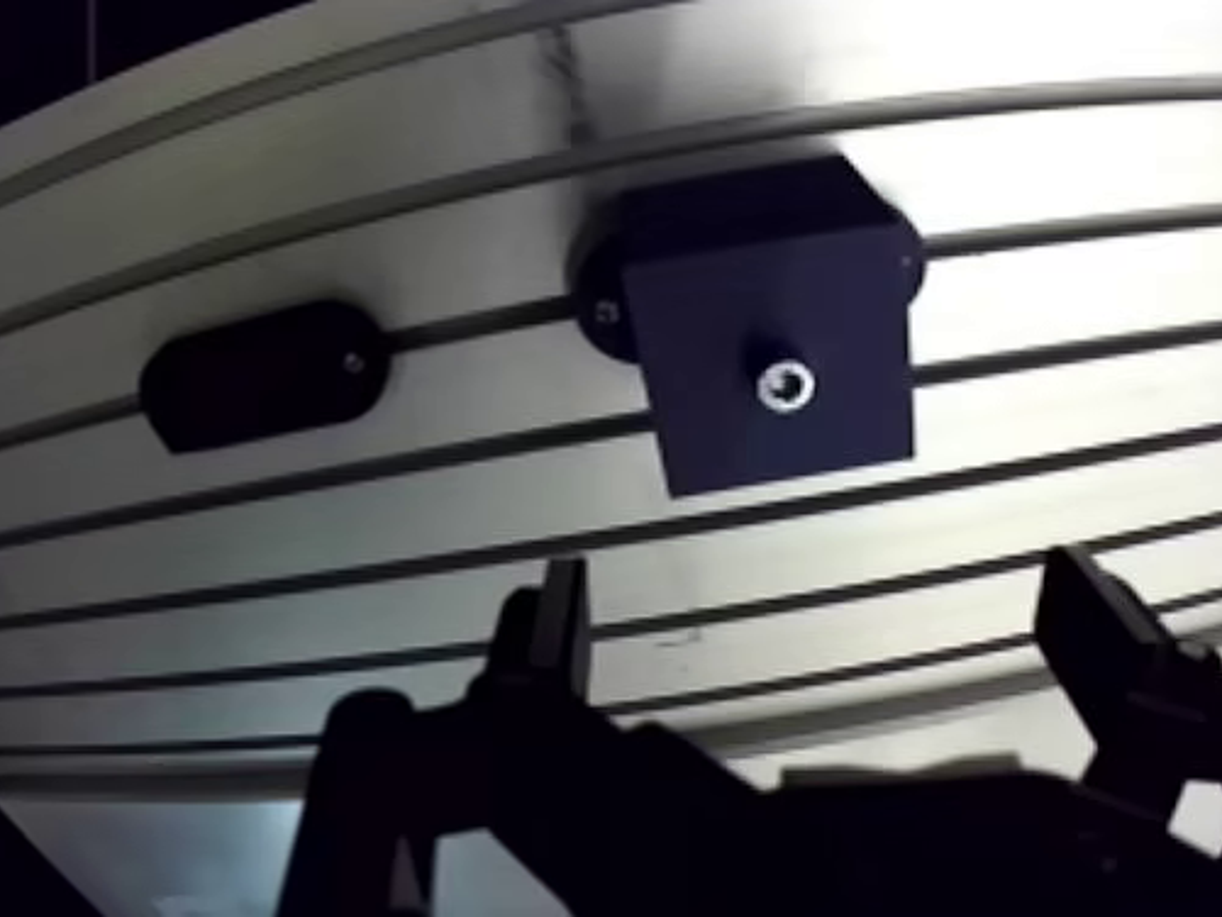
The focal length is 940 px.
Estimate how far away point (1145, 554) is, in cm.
38.7
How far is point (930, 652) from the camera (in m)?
0.420
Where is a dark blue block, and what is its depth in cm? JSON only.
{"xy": [771, 318], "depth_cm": 24.5}
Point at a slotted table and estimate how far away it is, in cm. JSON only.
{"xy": [1135, 267], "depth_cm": 30.9}
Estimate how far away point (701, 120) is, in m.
0.281
